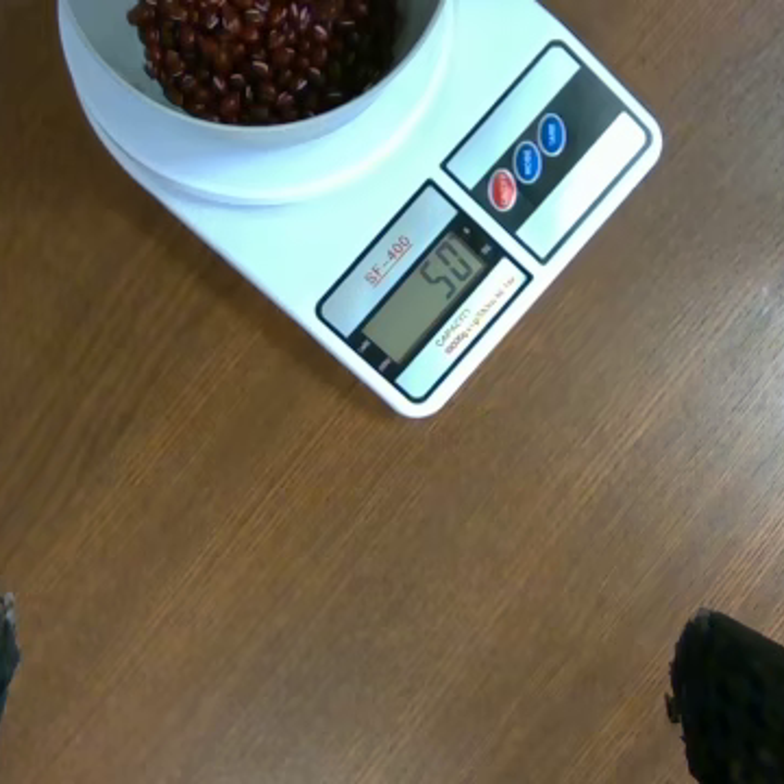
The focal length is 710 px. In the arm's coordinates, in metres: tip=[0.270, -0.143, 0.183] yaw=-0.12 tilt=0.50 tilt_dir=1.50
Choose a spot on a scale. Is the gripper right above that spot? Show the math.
Scale: pixel (406, 225)
Going straight down, the gripper lands at: (364, 496)
Offset right in the image ≈ 0.015 m
Offset up in the image ≈ 0.106 m
Image right, in the arm's axes = (cos(yaw), sin(yaw)) = (cos(-0.12), sin(-0.12)) = (0.993, -0.120)
Image up, in the arm's axes = (-sin(yaw), cos(yaw)) = (0.120, 0.993)
Move = offset right * image right + offset up * image up = 0.015 * (0.993, -0.120) + 0.106 * (0.120, 0.993) = (0.028, 0.103) m
New position = tip + move = (0.270, -0.143) + (0.028, 0.103) = (0.298, -0.040) m
Length of the move = sqrt(0.028^2 + 0.103^2) = 0.107 m
Lined up (within 0.02 m)? 0.107 >= 0.02, so no
